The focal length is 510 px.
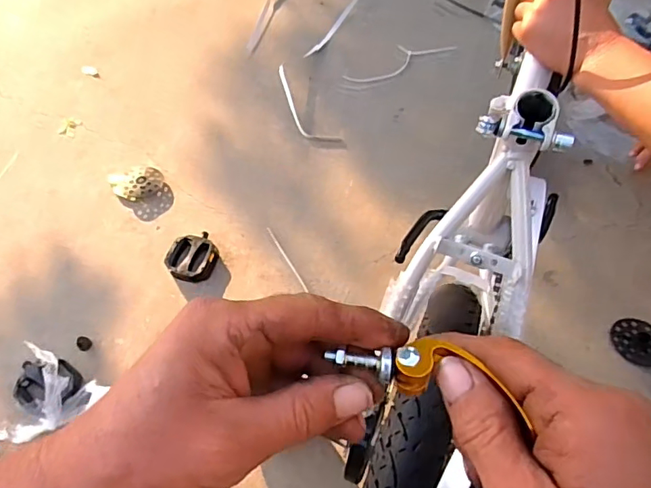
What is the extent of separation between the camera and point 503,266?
0.43m

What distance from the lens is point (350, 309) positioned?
218 millimetres

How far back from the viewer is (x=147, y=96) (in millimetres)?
1055

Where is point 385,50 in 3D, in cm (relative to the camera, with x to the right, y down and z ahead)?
(13.1, -42.2, 111.6)

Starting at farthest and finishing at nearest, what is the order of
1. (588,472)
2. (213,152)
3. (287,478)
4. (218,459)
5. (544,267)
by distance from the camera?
(213,152), (544,267), (287,478), (218,459), (588,472)

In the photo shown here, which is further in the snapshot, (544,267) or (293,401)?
(544,267)

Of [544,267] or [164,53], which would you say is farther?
[164,53]

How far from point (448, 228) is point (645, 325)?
47.9 cm

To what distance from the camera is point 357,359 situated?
0.729 feet

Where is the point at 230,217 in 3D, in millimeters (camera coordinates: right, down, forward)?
(-165, -46, 879)

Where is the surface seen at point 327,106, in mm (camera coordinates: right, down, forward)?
(4, -277, 1030)

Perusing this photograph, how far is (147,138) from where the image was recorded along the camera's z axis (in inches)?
39.22

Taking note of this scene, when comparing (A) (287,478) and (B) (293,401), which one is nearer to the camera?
(B) (293,401)

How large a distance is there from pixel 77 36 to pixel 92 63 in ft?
0.45

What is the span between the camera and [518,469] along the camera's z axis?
182mm

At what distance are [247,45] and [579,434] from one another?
112.1cm

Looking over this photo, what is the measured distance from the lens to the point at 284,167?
935mm

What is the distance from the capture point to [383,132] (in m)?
1.00

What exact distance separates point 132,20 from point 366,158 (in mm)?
692

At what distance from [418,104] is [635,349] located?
575 millimetres

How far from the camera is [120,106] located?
1042 mm

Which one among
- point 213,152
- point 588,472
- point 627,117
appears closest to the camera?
point 588,472

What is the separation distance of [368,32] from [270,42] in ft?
0.73
